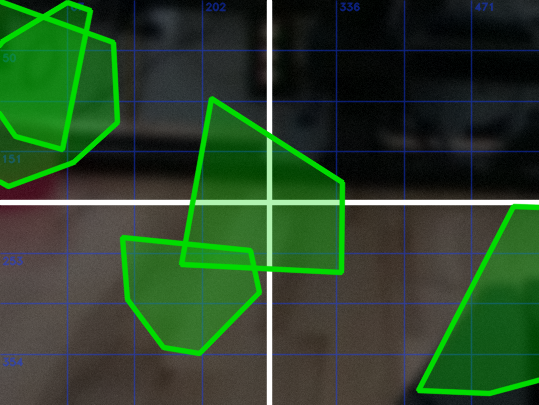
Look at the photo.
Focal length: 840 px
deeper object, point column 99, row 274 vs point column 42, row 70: point column 42, row 70
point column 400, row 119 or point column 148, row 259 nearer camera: point column 148, row 259
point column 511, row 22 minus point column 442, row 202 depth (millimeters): 466
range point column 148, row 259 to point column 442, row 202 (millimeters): 261
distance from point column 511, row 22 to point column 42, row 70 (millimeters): 4043
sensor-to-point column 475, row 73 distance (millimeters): 1164
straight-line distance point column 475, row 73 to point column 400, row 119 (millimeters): 435
